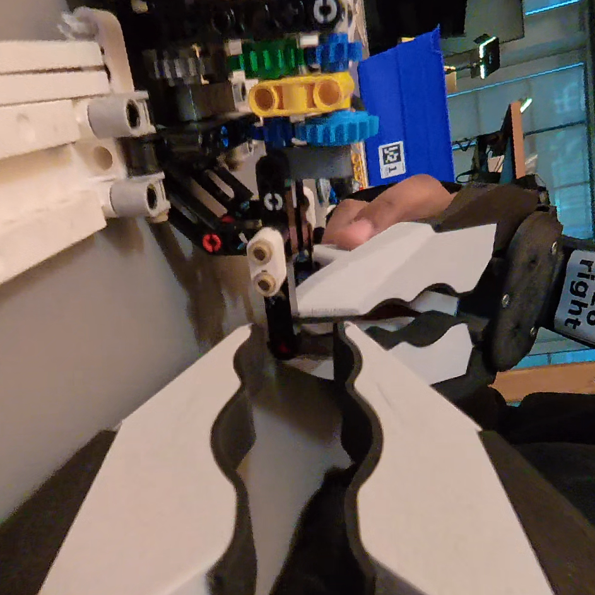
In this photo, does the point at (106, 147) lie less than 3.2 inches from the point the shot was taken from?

no

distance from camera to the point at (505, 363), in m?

It's roughly 0.235 metres from the lens.

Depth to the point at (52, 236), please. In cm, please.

Close to 10.3 centimetres.

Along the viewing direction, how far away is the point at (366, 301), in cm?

I'd estimate 16.3 centimetres.

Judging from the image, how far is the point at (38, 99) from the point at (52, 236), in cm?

I'd say 2.5 centimetres.

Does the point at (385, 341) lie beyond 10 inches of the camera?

no

